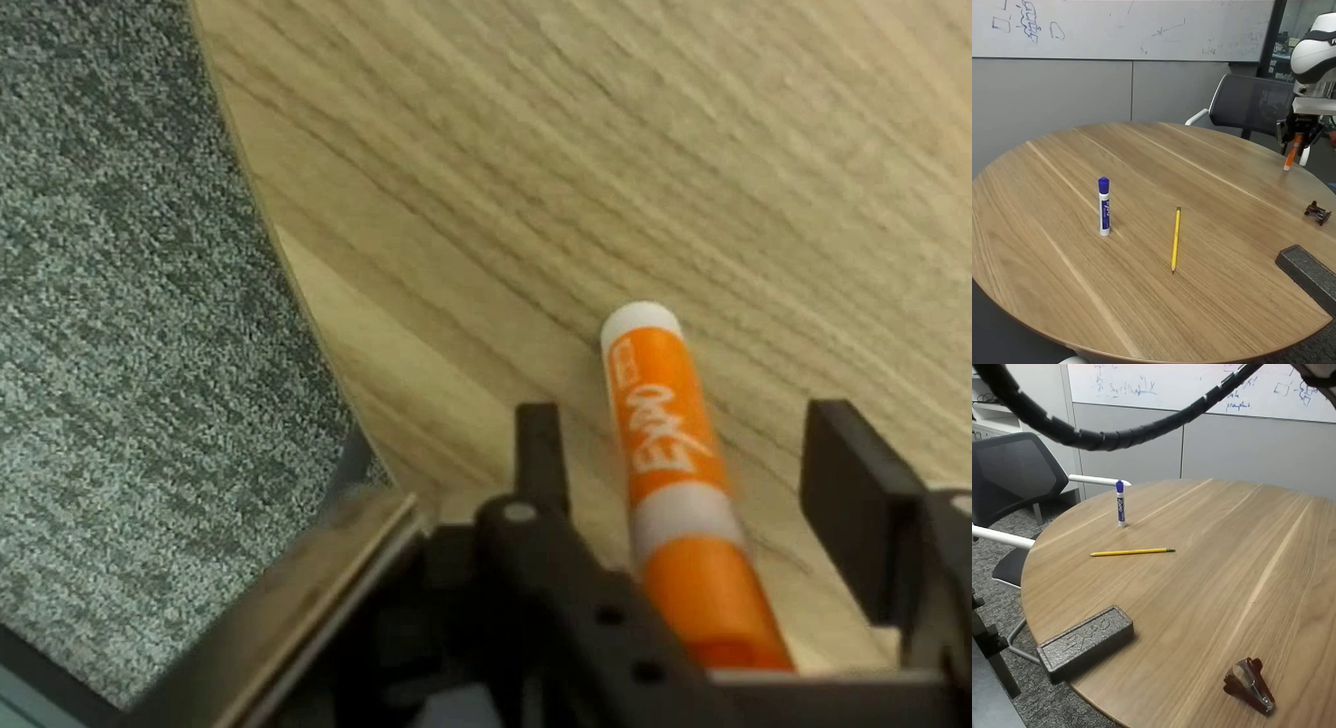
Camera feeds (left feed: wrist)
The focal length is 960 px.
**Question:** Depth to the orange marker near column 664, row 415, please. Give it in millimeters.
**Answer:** 170mm.

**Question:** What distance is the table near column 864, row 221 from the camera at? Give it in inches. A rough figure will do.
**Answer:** 8in.

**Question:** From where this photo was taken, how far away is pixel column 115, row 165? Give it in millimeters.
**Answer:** 972mm.

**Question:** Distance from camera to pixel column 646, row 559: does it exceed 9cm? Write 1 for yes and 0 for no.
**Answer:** 1

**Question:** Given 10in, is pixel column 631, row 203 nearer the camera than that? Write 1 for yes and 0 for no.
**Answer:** 1

